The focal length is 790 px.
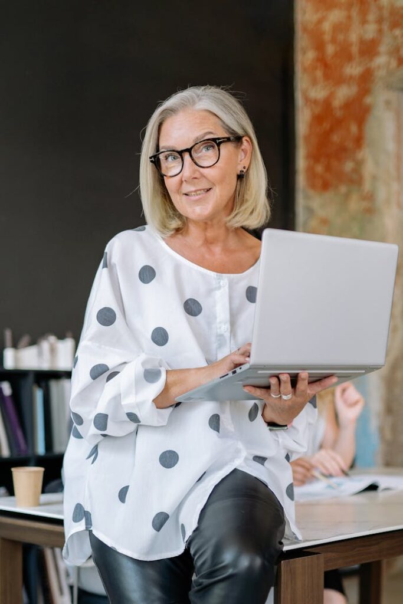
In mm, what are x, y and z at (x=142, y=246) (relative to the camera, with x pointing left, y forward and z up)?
(126, 1694, 119)

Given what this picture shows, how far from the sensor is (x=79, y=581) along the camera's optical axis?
7.58ft

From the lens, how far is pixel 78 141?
4148mm

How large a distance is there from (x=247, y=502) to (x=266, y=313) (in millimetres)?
342

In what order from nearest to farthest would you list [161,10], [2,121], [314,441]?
[314,441], [2,121], [161,10]

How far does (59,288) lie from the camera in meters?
4.00

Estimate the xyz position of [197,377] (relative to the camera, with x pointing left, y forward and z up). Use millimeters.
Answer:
(7, 1457, -139)

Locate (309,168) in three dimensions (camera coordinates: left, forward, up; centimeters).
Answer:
(-71, 519, 87)

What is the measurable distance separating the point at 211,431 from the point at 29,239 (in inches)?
103

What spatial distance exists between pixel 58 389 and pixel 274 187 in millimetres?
2255

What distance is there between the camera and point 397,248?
1459 millimetres

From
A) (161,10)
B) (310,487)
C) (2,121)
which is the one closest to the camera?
(310,487)

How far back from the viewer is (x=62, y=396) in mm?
3576

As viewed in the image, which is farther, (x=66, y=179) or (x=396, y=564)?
(x=396, y=564)

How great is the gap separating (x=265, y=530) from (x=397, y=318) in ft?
13.2

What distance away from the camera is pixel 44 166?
13.1 feet

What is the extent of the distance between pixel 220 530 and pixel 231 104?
0.93 metres

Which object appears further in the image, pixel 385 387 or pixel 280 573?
pixel 385 387

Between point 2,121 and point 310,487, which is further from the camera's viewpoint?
point 2,121

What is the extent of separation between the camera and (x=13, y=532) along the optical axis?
191 cm

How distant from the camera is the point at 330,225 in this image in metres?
5.21

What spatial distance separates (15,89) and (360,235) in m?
2.47

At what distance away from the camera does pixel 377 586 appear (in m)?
2.59
